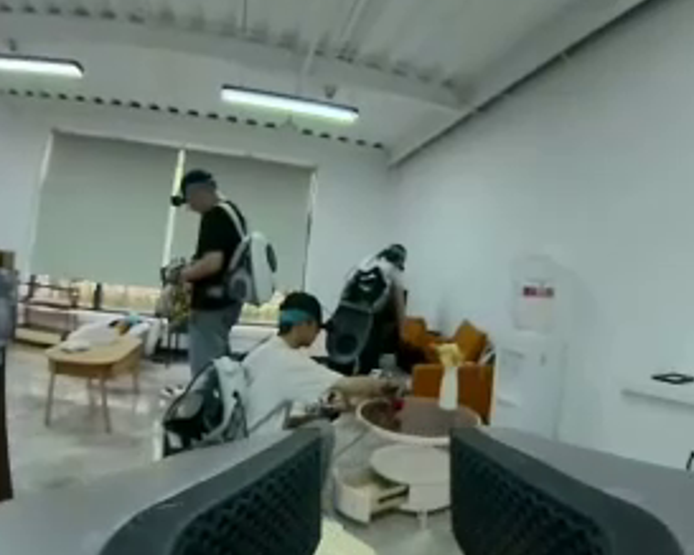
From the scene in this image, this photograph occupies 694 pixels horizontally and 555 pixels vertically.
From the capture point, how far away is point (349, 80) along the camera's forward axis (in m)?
2.842

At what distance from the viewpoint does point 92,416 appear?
7.530ft

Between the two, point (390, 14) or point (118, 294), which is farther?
point (118, 294)

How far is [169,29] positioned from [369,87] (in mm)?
1649

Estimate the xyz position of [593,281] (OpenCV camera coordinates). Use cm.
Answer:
(138.0, 4.1, 191.1)

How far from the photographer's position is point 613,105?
1776 mm

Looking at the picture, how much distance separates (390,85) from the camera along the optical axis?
292.1cm

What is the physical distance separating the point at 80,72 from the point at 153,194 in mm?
1722

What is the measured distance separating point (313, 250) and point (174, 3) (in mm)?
2937

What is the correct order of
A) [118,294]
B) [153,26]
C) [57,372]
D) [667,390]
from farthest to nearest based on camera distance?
1. [118,294]
2. [153,26]
3. [57,372]
4. [667,390]

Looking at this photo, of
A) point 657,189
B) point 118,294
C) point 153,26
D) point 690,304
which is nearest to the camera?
point 690,304

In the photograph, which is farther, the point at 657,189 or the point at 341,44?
the point at 341,44

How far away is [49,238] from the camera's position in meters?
3.859

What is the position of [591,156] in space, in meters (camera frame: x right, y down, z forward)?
(1.448, -0.708, 1.951)

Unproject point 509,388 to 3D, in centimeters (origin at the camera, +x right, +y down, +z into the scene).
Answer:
(93.8, 66.1, 210.0)

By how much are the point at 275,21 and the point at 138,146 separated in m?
2.525

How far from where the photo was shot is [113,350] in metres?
2.421

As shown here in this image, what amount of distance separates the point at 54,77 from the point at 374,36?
134.27 inches

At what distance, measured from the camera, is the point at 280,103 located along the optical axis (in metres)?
2.942

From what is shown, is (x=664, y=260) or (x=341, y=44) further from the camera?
(x=341, y=44)

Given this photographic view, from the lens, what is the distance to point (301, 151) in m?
4.460

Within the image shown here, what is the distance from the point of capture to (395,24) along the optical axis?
2335 millimetres

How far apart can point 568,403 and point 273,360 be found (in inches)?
66.43
